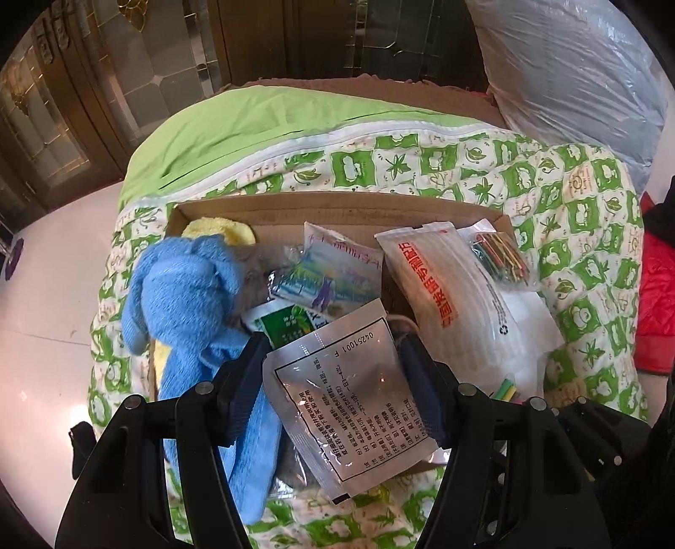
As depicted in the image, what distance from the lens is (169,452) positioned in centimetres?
9.9

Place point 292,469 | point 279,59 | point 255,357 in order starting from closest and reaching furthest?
point 255,357 → point 292,469 → point 279,59

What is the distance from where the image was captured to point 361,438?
10.1cm

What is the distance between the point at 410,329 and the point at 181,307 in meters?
0.134

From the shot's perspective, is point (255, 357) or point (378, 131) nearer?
point (255, 357)

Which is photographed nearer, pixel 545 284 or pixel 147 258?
pixel 147 258

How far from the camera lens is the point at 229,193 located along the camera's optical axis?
24.3cm

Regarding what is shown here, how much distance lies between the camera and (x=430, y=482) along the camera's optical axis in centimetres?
15.8

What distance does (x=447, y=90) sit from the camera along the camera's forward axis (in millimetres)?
388

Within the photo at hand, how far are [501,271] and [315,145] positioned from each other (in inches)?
8.00

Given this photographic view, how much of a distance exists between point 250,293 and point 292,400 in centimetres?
7.3

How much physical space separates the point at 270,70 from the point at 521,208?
2.763ft

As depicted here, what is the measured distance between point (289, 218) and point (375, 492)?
235 millimetres

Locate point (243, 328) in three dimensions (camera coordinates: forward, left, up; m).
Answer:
(0.141, 0.052, -0.030)

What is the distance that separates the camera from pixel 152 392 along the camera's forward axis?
0.136 meters

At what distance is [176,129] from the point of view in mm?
231

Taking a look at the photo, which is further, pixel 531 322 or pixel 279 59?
pixel 279 59

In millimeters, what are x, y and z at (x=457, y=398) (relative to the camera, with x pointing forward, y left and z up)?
(71, -40, -40)

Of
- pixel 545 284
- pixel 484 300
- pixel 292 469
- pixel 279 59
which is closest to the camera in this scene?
pixel 292 469

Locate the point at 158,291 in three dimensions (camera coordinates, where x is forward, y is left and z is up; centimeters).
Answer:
(10.3, 8.3, -0.7)

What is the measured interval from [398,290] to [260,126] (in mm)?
211

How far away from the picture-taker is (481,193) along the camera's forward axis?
0.208 m

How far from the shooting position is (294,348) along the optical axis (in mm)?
112
